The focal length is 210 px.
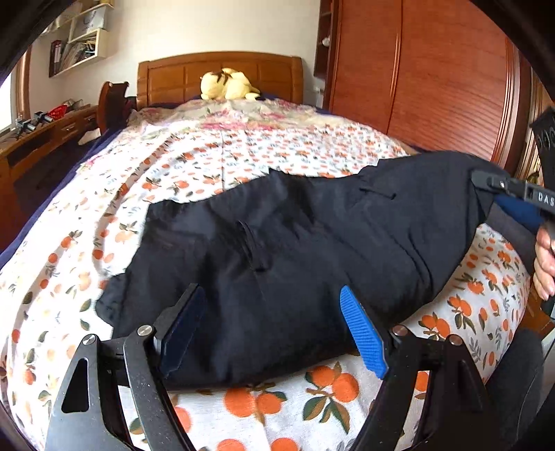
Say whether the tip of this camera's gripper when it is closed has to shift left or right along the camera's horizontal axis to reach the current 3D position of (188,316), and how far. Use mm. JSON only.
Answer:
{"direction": "left", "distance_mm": 37}

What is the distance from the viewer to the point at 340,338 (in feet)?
0.504

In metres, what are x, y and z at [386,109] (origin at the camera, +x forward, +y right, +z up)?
(0.939, 0.651, 0.706)

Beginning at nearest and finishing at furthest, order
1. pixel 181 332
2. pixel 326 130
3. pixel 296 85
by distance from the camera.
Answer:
pixel 181 332, pixel 326 130, pixel 296 85

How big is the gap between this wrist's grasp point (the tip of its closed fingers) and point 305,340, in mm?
56

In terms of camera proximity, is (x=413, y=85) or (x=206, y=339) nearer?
(x=206, y=339)

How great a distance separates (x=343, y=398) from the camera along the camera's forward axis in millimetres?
126

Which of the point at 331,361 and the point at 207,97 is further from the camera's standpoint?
the point at 207,97

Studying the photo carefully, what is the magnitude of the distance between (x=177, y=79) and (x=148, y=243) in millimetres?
1728

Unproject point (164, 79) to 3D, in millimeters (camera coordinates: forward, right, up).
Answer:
(1212, -856, 1232)

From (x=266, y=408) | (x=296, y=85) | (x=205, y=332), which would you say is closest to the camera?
(x=266, y=408)

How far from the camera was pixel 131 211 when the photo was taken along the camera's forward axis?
12.61 inches

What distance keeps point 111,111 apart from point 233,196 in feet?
3.877

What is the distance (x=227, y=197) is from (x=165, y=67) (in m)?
1.711

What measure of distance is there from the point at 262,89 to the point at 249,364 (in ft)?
6.239

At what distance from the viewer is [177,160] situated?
1.614ft

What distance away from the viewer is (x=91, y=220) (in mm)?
295

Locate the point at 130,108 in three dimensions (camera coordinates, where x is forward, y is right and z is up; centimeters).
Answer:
(106.4, -99.3, 88.2)

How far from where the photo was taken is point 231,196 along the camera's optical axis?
33.2 centimetres

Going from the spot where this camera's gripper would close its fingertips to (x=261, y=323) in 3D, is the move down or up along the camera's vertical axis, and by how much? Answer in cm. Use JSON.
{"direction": "down", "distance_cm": 3.5}

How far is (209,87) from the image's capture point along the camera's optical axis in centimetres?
121.9

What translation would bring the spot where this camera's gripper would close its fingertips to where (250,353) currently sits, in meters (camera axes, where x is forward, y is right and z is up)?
(0.009, -0.016, -0.053)

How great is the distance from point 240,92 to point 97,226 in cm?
143.9

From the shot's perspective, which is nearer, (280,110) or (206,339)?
(206,339)

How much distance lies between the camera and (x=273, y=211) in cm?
30.5

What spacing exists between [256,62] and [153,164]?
61.49 inches

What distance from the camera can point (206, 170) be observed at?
18.38 inches
